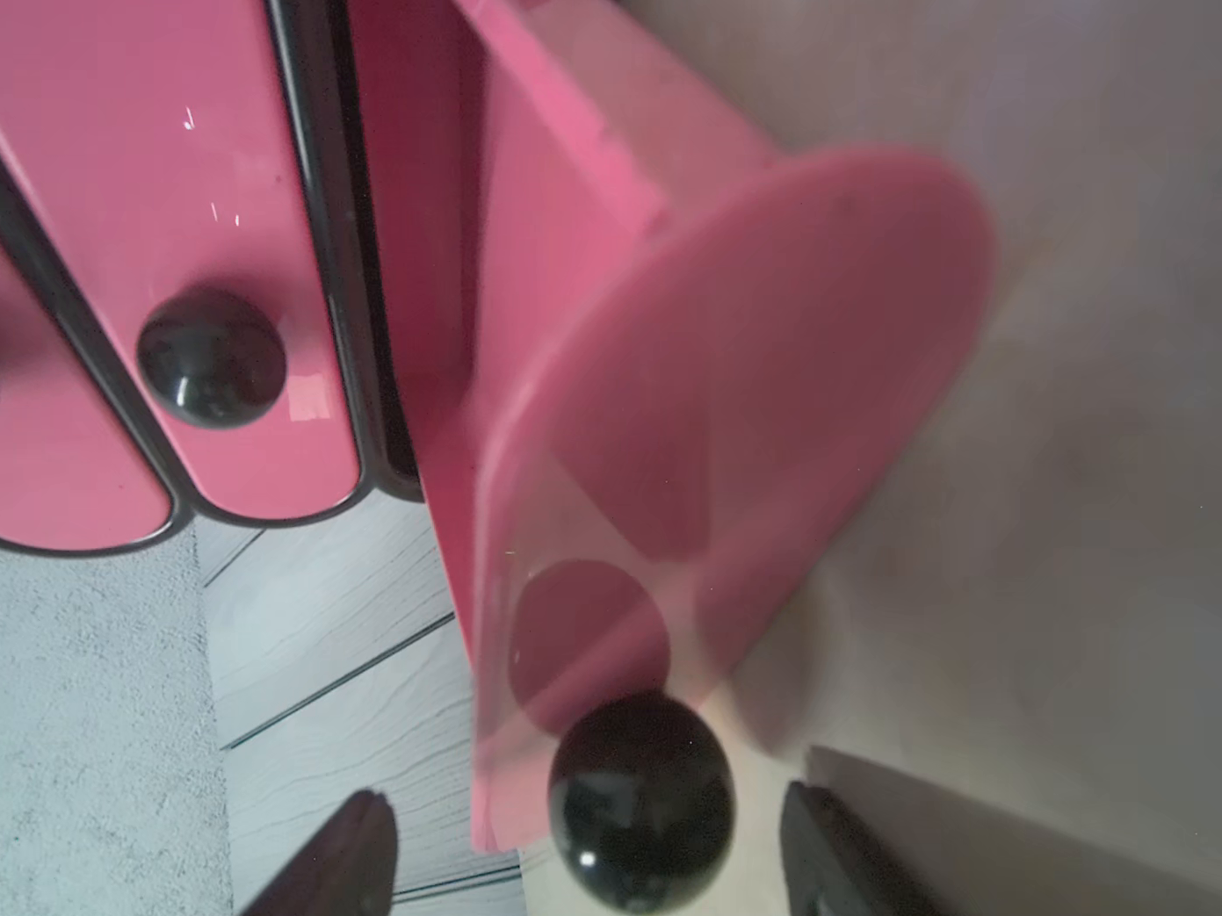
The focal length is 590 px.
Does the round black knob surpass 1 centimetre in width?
Yes.
